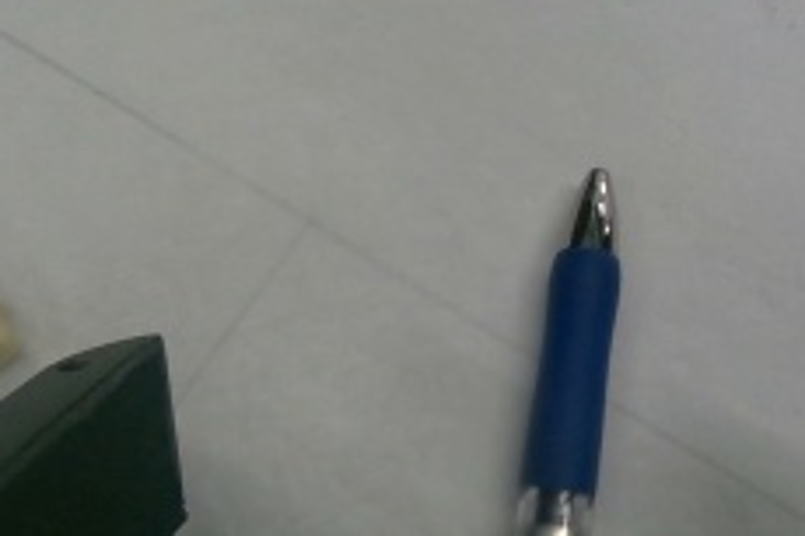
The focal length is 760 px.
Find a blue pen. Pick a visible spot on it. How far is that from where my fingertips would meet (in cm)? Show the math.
Where the fingertips would meet: pixel (542, 358), depth ≈ 11.2 cm
Blue pen: pixel (565, 404), depth ≈ 11.8 cm
Ahead = object depth - fingertip depth = 11.8 - 11.2 = 0.6 cm
Right of the fingertips ≈ 0.4 cm
Down from the fingertips ≈ 0.7 cm
Total distance = √(ahead² + right² + down²) = √(0.6² + 0.4² + 0.7²) = 1.0 cm
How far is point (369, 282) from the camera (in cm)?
13.2
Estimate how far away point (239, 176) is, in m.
0.137
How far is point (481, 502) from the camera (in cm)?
12.3
